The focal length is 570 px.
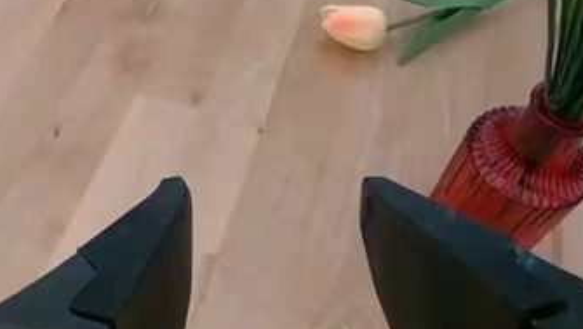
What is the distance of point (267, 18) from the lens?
44.3cm

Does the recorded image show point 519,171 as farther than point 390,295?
Yes

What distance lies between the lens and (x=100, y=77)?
1.313ft

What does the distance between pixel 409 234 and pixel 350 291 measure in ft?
0.849

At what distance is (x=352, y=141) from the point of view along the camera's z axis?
38.9cm

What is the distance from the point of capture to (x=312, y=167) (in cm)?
37.6

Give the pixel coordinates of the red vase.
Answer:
(512, 176)

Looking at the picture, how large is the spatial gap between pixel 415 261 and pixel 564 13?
0.172 metres

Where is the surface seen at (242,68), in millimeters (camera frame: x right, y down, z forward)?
(-37, -71, 414)

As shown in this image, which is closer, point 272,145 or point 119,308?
point 119,308

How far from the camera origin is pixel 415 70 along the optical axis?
42.5 cm

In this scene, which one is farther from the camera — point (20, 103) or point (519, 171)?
point (20, 103)

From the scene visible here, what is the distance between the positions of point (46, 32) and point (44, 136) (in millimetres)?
101

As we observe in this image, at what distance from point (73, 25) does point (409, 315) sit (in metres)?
0.407

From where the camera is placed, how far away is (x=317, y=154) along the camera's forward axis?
1.252 feet

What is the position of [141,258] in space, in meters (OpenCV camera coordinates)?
(-0.019, 0.012, 0.072)

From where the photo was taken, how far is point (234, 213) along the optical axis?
355 mm

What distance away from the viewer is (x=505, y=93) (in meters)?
0.420
